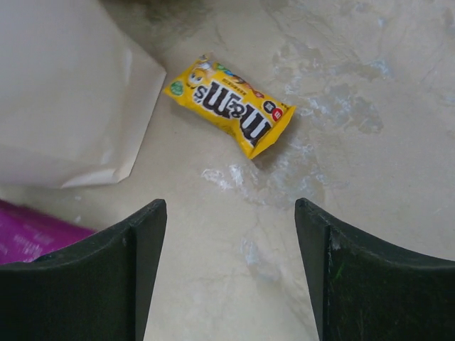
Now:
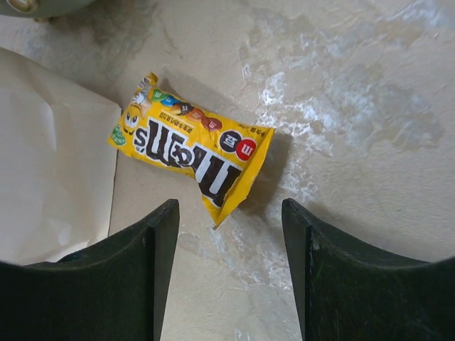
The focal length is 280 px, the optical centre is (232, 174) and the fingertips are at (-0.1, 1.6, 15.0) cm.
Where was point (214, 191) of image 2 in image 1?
[253, 136]
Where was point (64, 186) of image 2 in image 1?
[121, 115]
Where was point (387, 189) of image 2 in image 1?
[352, 152]
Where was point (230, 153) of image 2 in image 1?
[268, 113]
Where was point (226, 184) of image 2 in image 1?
[261, 133]
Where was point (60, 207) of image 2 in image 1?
[113, 131]
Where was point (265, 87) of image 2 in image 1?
[287, 83]
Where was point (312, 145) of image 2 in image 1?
[313, 123]
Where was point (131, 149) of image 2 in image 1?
[189, 99]
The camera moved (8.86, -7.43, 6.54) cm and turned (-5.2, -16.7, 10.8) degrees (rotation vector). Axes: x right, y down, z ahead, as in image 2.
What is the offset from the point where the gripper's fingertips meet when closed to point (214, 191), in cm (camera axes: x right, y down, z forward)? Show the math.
Match in image 1: (253, 136)
Lens distortion: small
Without the rotation = (253, 136) rotated by (5.2, 16.7, -10.8) degrees = (329, 95)
Parallax in x = 329 - 214 = 115 px
Pixels from centre = 329 - 232 = 97 px
Depth = (focal length * move right - pixels from centre * move ahead) / parallax = (280 * 8.86 - 97 * 6.54) / 115 = (2480.8 - 634.38) / 115 = 1846.42 / 115 = 16.1 cm
Right of the camera = (x - centre x) * depth / focal length = (214 - 232) * 16.1 / 280 = -1.0 cm
Down from the camera = (y - centre y) * depth / focal length = (191 - 174) * 16.1 / 280 = 1.0 cm
From the fingertips = (right, down, depth) - fingertips = (-1.0, 1.0, 16.1) - (-0.1, 1.6, 15.0) = (-0.9, -0.6, 1.1) cm
Between the fingers? maybe
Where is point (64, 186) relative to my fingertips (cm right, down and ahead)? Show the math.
Match in image 1: (121, 115)
Lens distortion: small
Without the rotation = (121, 115) rotated by (5.2, 16.7, -10.8) degrees = (196, 107)
Parallax in x = 196 - 64 = 132 px
Pixels from centre = 196 - 232 = -36 px
Depth = (focal length * move right - pixels from centre * move ahead) / parallax = (280 * 8.86 - (-36) * 6.54) / 132 = (2480.8 - (-235.44)) / 132 = 2716.24 / 132 = 20.6 cm
Right of the camera = (x - centre x) * depth / focal length = (64 - 232) * 20.6 / 280 = -12.4 cm
Down from the camera = (y - centre y) * depth / focal length = (186 - 174) * 20.6 / 280 = 0.9 cm
From the fingertips = (right, down, depth) - fingertips = (-12.4, 0.9, 20.6) - (-0.1, 1.6, 15.0) = (-12.3, -0.7, 5.6) cm
Between the fingers? no
